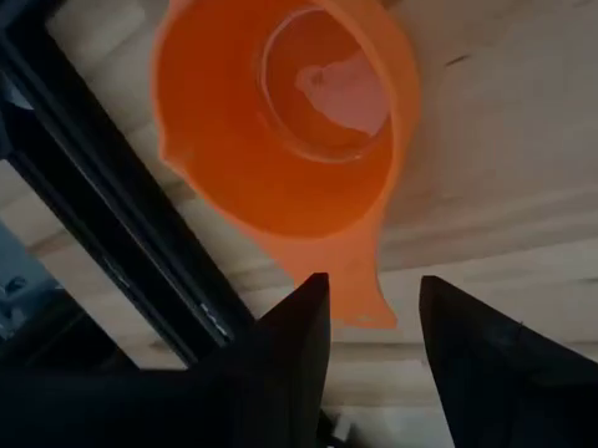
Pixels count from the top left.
(1) In this wrist-cam shot, is the orange cup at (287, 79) on the left or the right side of the fingers? Answer in a sentence.
Solution: For alignment with the orange cup, the direction of travel is left.
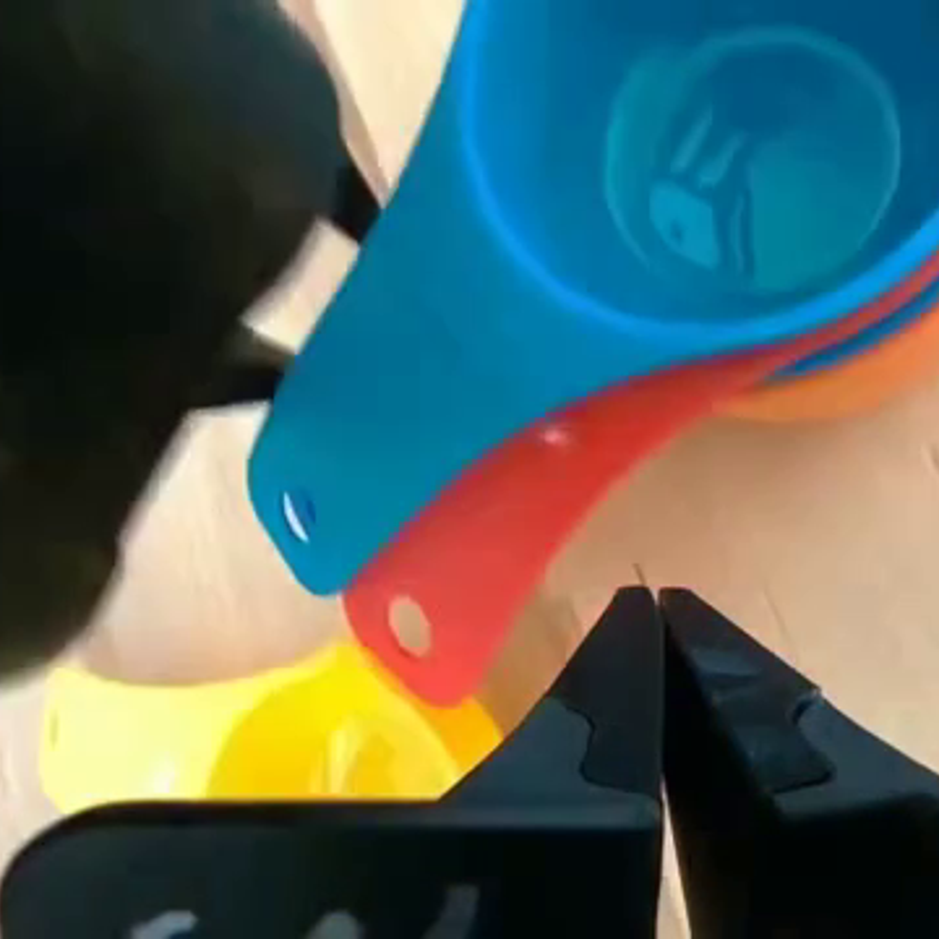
(2) In this wrist-cam shot, is the small yellow plastic measuring cup on the left or the right side of the fingers? Answer in a sentence.
Solution: For alignment with the small yellow plastic measuring cup, the direction of travel is left.
